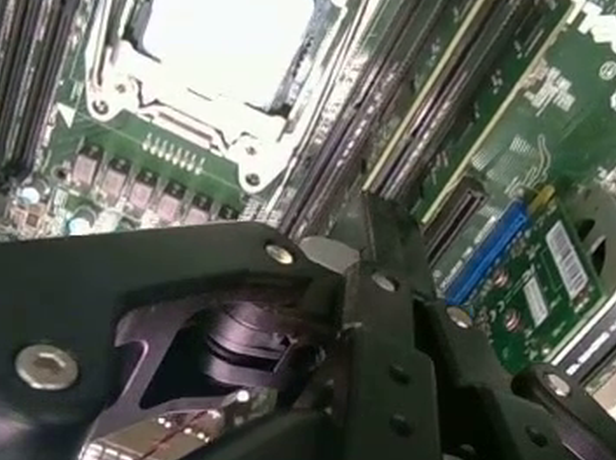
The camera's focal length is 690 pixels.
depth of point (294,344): 11cm.
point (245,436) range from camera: 8cm.
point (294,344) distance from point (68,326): 4cm.
